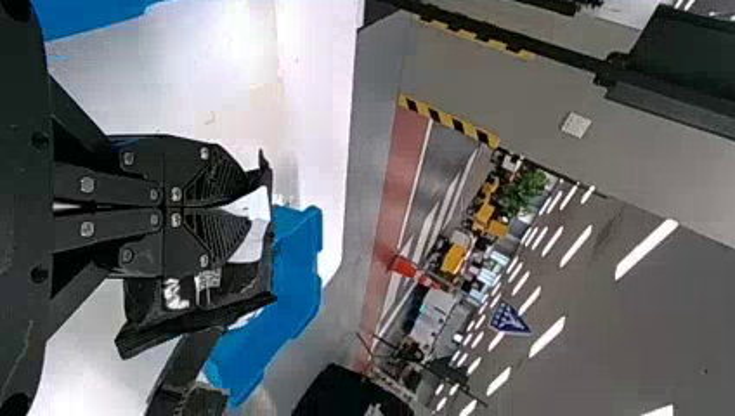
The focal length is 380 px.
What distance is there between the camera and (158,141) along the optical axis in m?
0.147

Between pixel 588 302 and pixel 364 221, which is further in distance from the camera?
pixel 588 302

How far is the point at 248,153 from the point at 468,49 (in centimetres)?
218.1

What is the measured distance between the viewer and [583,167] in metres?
2.313

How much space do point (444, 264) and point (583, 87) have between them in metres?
6.374

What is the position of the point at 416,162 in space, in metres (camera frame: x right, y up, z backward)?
(0.532, 0.485, -4.086)

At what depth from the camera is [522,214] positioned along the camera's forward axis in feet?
32.931

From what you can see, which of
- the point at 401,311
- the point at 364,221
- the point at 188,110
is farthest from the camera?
the point at 401,311

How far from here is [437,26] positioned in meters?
2.322

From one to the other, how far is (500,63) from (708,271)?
2.657m

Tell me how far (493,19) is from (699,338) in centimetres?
280.1

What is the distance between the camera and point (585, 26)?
2.270m

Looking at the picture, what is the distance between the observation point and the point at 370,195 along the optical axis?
132.74 inches

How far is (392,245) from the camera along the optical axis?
4.905 metres

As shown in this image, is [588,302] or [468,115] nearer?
[468,115]

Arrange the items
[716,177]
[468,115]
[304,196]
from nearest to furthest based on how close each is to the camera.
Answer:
[304,196], [716,177], [468,115]

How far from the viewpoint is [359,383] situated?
4.650 metres

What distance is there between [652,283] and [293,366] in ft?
12.292

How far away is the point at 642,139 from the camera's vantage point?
2043 millimetres

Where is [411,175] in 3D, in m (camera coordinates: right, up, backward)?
(0.488, 0.343, -4.201)

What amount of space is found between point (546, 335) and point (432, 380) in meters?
2.936

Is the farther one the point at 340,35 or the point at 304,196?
the point at 304,196

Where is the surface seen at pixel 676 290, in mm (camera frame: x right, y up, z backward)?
(2796, -759, -3360)
